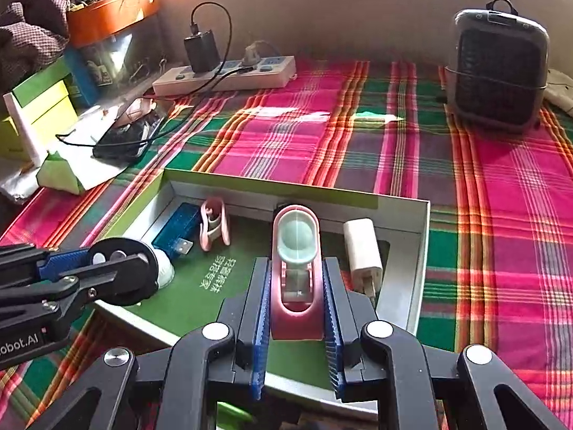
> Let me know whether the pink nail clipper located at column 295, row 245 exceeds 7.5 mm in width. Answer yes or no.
yes
